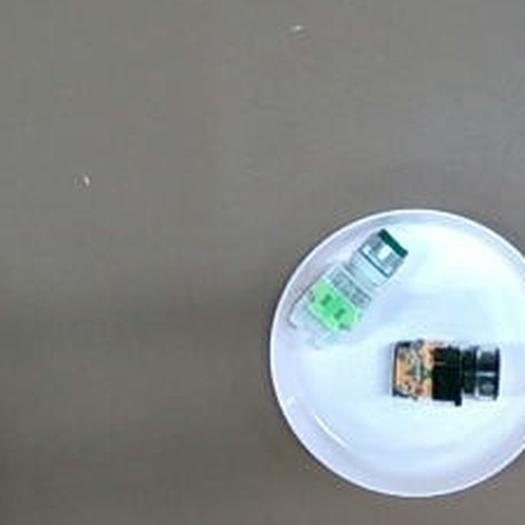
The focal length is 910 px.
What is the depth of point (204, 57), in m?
0.58
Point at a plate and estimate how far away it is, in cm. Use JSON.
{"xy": [465, 288], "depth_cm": 58.3}
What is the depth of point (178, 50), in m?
0.58
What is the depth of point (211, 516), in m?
0.61
